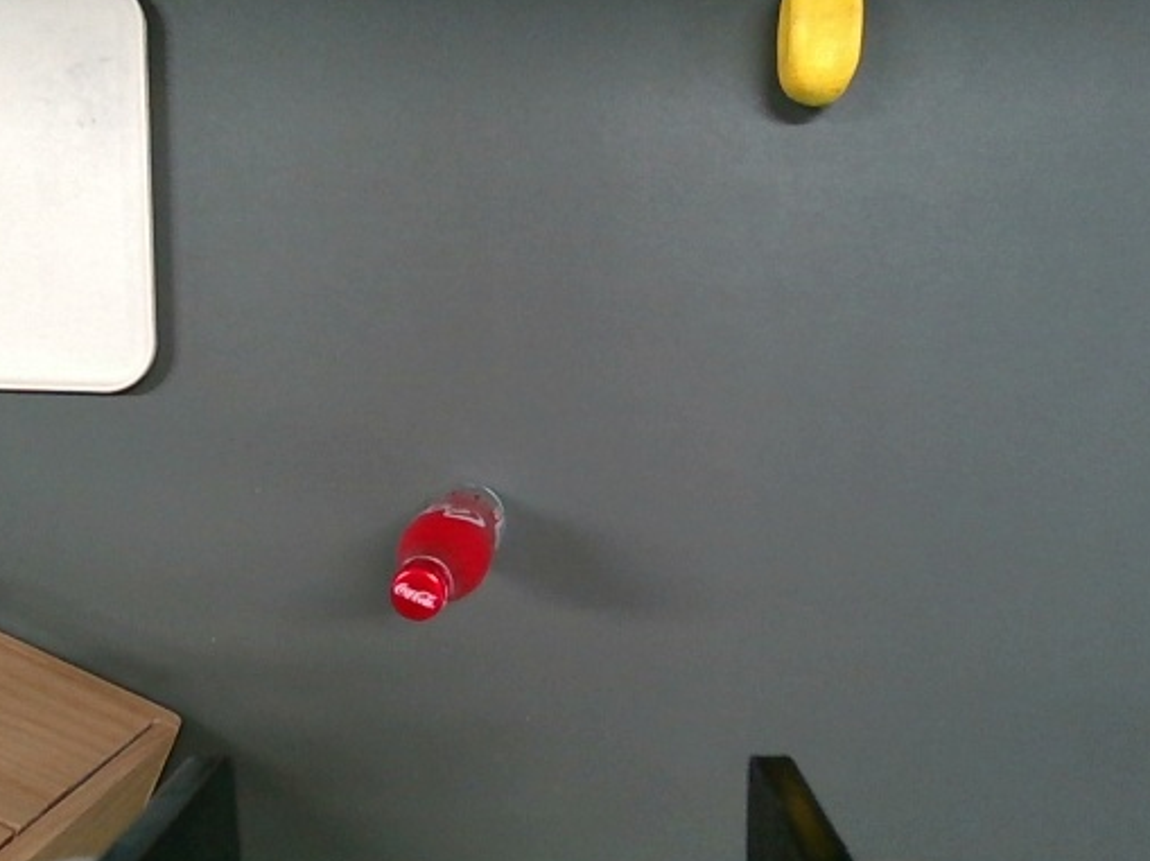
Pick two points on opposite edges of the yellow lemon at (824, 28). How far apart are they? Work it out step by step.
Physical span ~ 5.1 cm
Endpoints: (776, 28), (864, 28)
Span in pixels = 864 - 776 = 88 px
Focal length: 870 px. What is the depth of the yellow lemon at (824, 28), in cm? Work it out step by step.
Distance = focal length * physical span / span in pixels = 870 * 5.1 / 88 = 50.4 cm
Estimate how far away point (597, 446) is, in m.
0.599
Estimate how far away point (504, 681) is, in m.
0.621
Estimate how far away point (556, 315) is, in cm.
58.7
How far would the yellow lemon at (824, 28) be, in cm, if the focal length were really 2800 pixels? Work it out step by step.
Distance = focal length * physical span / span in pixels = 2800 * 5.1 / 88 = 162.3 cm
